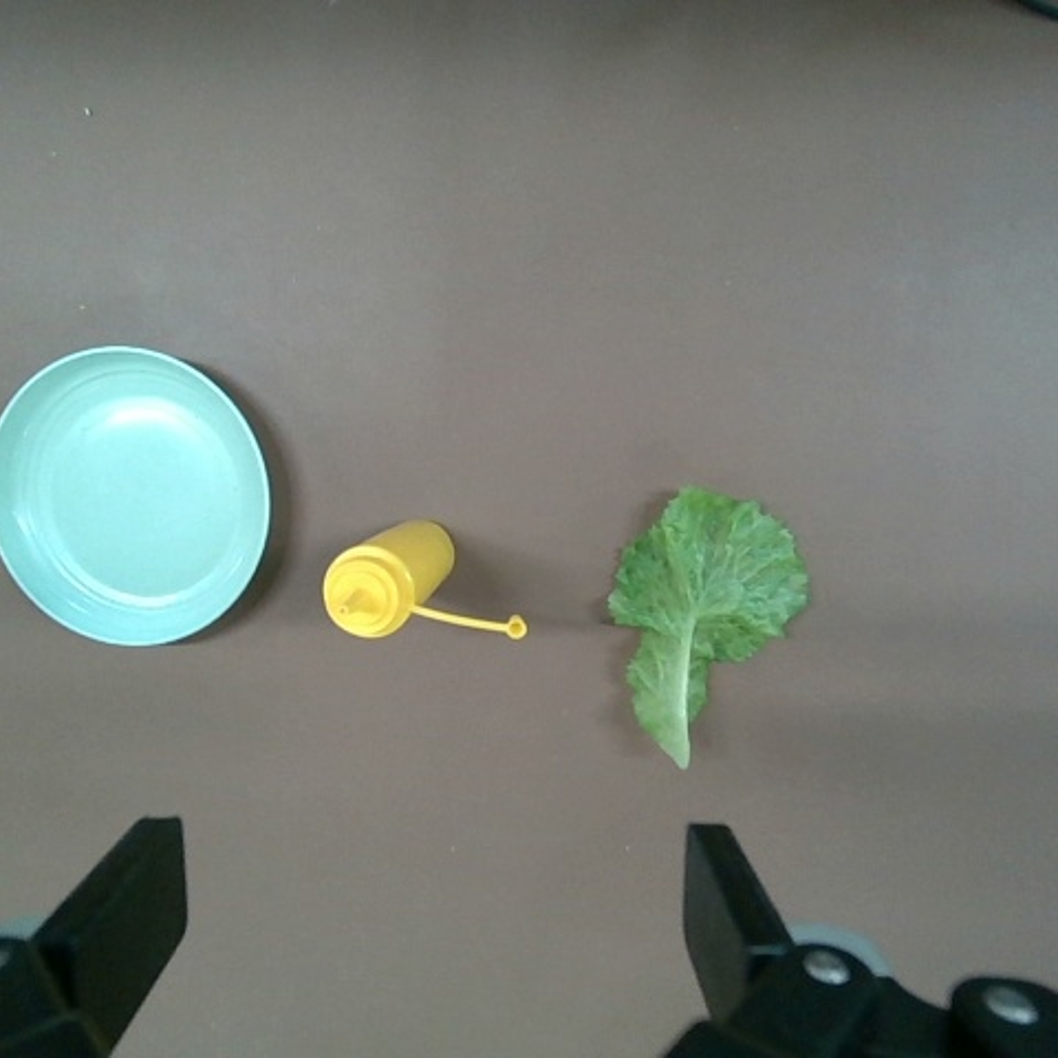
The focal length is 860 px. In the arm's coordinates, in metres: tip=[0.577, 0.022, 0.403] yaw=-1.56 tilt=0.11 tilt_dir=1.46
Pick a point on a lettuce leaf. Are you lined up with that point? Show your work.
Lettuce leaf: at (710, 583)
Going straight down, the gripper lands at: (543, 559)
Gap right in the image: about 0.106 m
Gap up in the image: about -0.011 m
Image right, in the arm's axes = (cos(yaw), sin(yaw)) = (cos(-1.56), sin(-1.56)) = (0.011, -1.000)
Image up, in the arm's axes = (-sin(yaw), cos(yaw)) = (1.000, 0.011)
Move = gap right * image right + gap up * image up = 0.106 * (0.011, -1.000) + (-0.011) * (1.000, 0.011) = (-0.010, -0.106) m
Goal = tip + move = (0.577, 0.022) + (-0.010, -0.106) = (0.567, -0.084) m
Distance to move = sqrt((-0.010)^2 + (-0.106)^2) = 0.106 m
Lined up (within 0.02 m)? 0.106 >= 0.02, so no
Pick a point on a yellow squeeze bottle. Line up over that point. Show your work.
Yellow squeeze bottle: at (384, 578)
Going straight down, the gripper lands at: (543, 559)
Gap right in the image: about -0.072 m
Gap up in the image: about 0.012 m (measured in the arm's xy plane; from this camera angle, the point appears below the landing spot)
Image right, in the arm's axes = (cos(yaw), sin(yaw)) = (cos(-1.56), sin(-1.56)) = (0.011, -1.000)
Image up, in the arm's axes = (-sin(yaw), cos(yaw)) = (1.000, 0.011)
Move = gap right * image right + gap up * image up = -0.072 * (0.011, -1.000) + 0.012 * (1.000, 0.011) = (0.011, 0.072) m
Goal = tip + move = (0.577, 0.022) + (0.011, 0.072) = (0.588, 0.094) m
Distance to move = sqrt(0.011^2 + 0.072^2) = 0.073 m
Lined up to begin with (within 0.02 m)? 0.073 >= 0.02, so no
